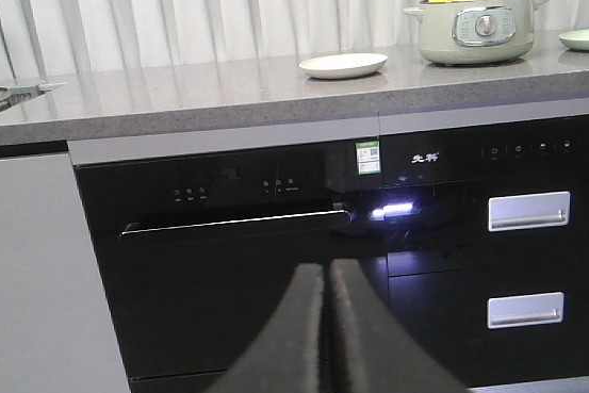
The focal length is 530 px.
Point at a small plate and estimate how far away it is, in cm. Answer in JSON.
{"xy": [330, 70], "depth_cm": 115.1}
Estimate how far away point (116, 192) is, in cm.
102.9
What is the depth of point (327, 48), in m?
1.644
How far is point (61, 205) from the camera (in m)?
1.030
